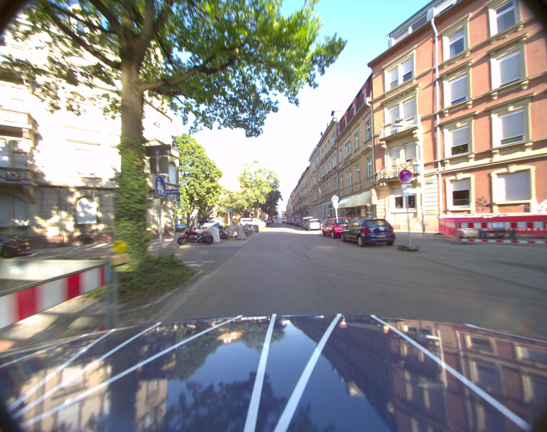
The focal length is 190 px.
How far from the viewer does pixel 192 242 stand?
12.6m

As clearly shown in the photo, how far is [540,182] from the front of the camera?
34.1 feet

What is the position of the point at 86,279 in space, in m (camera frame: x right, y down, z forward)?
(-2.43, 0.79, 2.48)

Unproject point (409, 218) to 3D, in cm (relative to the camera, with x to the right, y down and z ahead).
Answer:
(1082, -1, 1537)

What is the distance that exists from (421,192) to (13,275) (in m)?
16.4

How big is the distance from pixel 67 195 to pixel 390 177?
2498 centimetres

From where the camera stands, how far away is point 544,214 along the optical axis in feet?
33.8

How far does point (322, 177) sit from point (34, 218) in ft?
120

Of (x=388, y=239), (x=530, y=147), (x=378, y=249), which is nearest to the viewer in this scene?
(x=388, y=239)

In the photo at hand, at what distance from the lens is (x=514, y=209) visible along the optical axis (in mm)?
11131

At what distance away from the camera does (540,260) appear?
6249 millimetres

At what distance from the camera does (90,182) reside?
15.0m

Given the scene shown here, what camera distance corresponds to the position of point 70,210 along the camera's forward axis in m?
14.4

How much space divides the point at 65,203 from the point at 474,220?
1124 inches

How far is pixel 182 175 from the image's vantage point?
32375 millimetres

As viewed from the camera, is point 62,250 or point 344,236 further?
point 62,250

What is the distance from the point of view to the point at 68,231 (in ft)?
47.0

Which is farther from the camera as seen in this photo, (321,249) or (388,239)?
(321,249)

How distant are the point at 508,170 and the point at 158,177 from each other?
706 inches

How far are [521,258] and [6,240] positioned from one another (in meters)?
23.8

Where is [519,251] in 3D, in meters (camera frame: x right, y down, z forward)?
(9.55, 1.31, 7.48)

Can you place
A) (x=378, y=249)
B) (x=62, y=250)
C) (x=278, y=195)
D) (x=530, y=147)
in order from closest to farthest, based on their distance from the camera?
(x=378, y=249), (x=530, y=147), (x=62, y=250), (x=278, y=195)

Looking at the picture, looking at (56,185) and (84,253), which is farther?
(56,185)
